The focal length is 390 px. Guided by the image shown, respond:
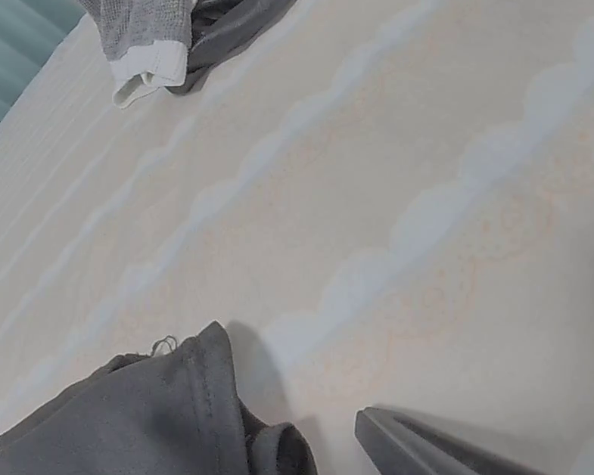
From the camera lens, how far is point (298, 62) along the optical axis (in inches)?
7.46

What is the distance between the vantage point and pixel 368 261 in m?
0.122

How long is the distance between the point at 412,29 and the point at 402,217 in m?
0.088

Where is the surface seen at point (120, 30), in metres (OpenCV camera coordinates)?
(-0.139, -0.178, 0.284)

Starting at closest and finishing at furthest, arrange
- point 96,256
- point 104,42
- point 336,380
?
point 336,380 < point 96,256 < point 104,42

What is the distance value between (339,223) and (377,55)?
0.260ft

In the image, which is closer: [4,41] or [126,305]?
[126,305]

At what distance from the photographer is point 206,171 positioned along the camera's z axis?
18.8cm

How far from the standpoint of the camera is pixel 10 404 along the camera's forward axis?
18.3cm

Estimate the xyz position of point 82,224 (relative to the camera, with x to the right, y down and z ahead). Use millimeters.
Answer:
(-144, -9, 239)

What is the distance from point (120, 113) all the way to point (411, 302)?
286 millimetres

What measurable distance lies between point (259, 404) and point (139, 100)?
0.856 feet

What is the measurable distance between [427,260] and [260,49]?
163 millimetres

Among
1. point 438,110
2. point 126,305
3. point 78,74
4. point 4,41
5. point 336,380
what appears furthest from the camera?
point 4,41

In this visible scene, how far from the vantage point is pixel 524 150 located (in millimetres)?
111

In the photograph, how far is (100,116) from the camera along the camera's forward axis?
1.077ft

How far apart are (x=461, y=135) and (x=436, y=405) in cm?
7.9

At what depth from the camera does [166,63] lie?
22.1cm

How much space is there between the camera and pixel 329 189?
0.143m

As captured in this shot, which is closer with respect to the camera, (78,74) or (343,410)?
(343,410)

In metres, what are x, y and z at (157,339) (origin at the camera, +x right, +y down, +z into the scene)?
(-0.055, 0.042, 0.151)

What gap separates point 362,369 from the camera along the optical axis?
0.107 meters

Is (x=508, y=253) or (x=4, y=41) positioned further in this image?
(x=4, y=41)
